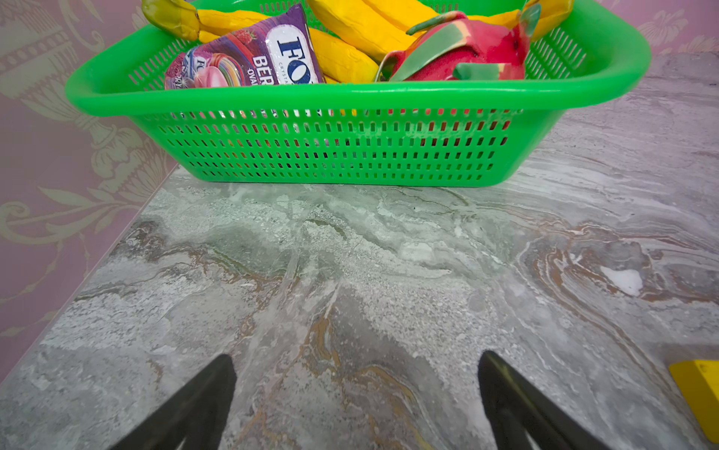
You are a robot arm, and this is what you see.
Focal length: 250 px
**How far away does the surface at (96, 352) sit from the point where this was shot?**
Depth: 0.161 metres.

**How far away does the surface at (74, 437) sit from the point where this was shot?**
Depth: 0.135 metres.

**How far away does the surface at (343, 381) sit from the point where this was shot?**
Depth: 0.140 metres.

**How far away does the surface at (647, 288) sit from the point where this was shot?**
Depth: 0.155 metres.

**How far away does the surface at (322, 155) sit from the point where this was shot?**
Depth: 0.190 metres.

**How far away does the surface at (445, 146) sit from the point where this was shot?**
Depth: 0.171 metres.

